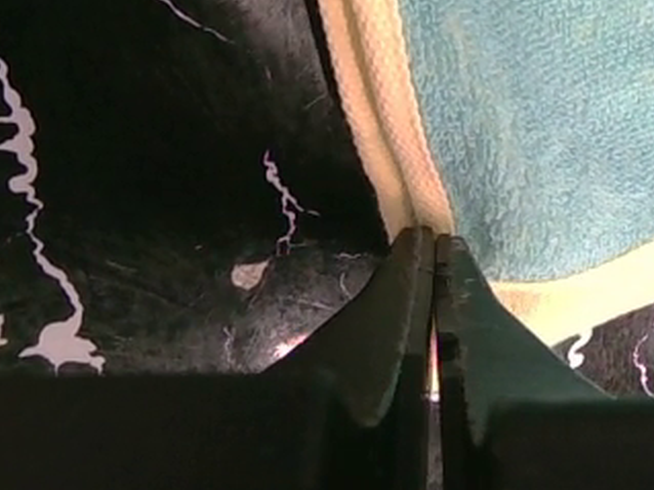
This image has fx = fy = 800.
Q1. Point column 548, row 105 is how far from the camera, in inches? Digits only.
A1. 5.5

Q2. What depth does the camera see point column 199, row 109 at, in inches? Digits only.
A2. 4.9

Q3. For point column 478, row 384 and point column 203, row 320, which is farther from the camera?
A3. point column 203, row 320

Q4. Would point column 318, row 76 be more than 10 inches from the camera in this shot? Yes or no?
A4. No

Q5. I'd like the distance from the camera to point column 394, row 165. Measure in inches. Digits only.
A5. 5.4

Q6. Point column 568, row 72 — depth, in inches? Digits only.
A6. 5.4

Q7. Report the point-to-point distance between point column 568, row 72 and point column 394, row 165. Measure in inches. Digits only.
A7. 1.4

Q8. For the log: distance between point column 478, row 384 and point column 199, row 109, in inches? Digits only.
A8. 2.6

